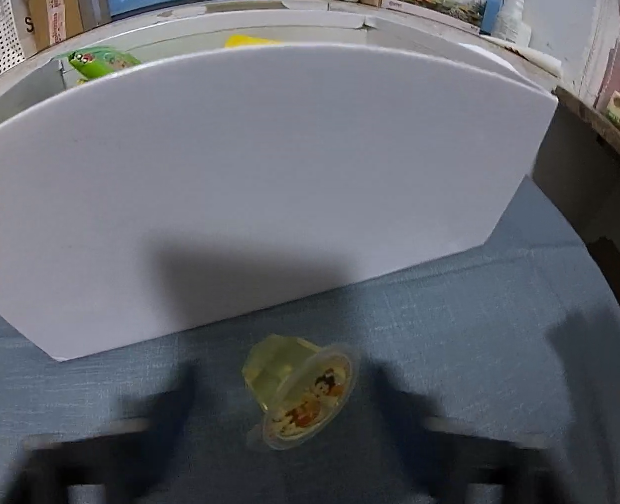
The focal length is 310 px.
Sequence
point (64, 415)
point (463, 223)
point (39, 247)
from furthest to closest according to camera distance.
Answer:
point (463, 223), point (64, 415), point (39, 247)

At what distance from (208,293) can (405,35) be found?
250 millimetres

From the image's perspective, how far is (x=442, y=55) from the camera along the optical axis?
0.577 feet

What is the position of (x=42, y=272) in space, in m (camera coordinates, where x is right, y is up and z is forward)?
(-0.091, -0.004, 0.075)

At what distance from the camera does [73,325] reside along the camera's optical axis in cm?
10.0

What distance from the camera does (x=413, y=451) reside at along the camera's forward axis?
10.7cm

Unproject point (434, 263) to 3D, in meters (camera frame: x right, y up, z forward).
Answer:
(0.077, -0.006, 0.180)

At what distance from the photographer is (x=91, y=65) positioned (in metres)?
0.115

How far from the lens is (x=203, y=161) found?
0.077 meters

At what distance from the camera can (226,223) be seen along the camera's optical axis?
9.7cm

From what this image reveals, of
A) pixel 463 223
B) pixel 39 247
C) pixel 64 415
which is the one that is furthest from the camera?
pixel 463 223

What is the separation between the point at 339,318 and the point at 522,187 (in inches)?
10.70

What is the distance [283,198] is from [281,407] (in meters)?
0.068

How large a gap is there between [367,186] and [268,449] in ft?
0.363

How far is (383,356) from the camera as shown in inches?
5.42

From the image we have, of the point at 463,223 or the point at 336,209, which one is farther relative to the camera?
the point at 463,223

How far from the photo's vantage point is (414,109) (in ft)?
0.293

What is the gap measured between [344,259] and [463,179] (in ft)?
0.227

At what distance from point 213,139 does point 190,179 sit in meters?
0.014

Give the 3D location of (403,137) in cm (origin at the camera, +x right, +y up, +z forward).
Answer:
(3.2, 4.0, 9.7)

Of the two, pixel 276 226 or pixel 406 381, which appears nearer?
pixel 276 226

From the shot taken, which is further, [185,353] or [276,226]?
[185,353]

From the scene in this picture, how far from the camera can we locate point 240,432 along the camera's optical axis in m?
0.109
